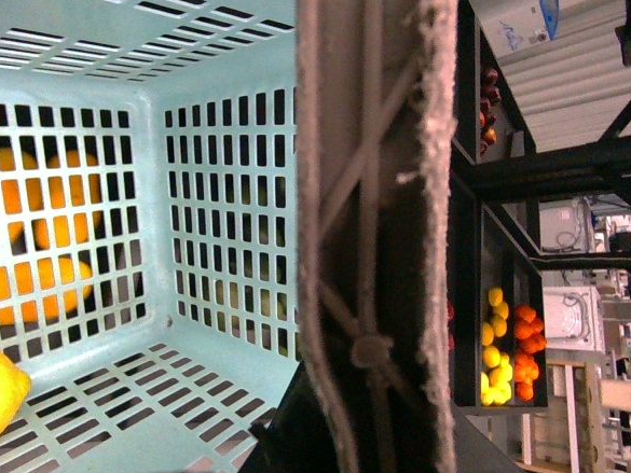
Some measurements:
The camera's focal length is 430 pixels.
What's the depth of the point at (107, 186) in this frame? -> ~312 mm
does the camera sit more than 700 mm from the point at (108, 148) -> No
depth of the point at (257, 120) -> ~294 mm
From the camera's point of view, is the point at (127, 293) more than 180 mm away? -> Yes
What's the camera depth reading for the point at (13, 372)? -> ~265 mm
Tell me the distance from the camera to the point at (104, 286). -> ~345 mm
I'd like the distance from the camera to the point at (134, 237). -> ~356 mm
